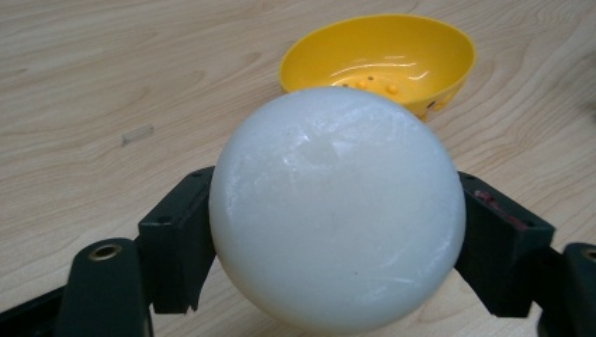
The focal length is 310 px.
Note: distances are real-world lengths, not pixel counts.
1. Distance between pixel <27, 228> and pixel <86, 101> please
9.5 centimetres
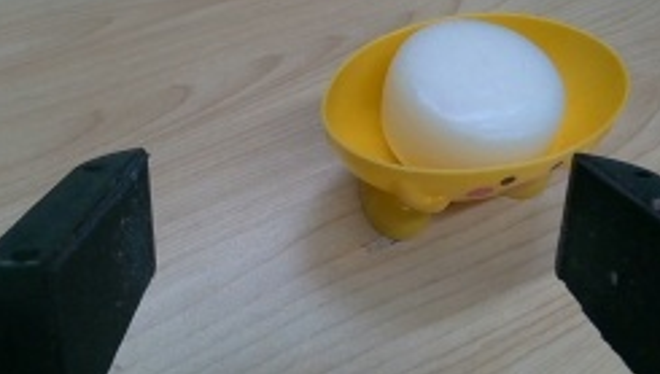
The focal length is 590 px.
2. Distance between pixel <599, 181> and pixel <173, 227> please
17.9 centimetres
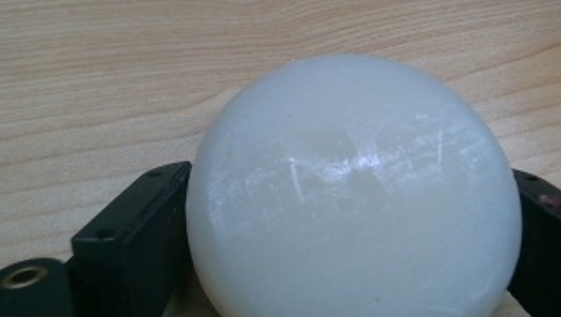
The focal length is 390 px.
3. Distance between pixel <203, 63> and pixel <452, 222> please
9.4 centimetres
